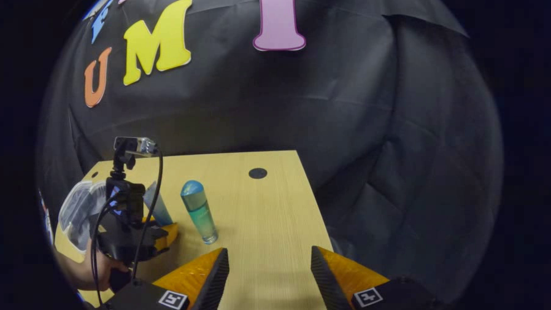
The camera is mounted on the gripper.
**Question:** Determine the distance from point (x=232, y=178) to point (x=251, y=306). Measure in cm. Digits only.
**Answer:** 41.6

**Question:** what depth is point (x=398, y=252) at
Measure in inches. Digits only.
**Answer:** 28.1

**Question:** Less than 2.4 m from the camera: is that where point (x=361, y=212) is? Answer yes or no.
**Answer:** Yes

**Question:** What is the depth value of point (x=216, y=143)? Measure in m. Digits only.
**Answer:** 0.713

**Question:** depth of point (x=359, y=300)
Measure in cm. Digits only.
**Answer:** 5.7

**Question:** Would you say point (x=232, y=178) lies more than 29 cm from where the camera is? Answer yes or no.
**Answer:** Yes

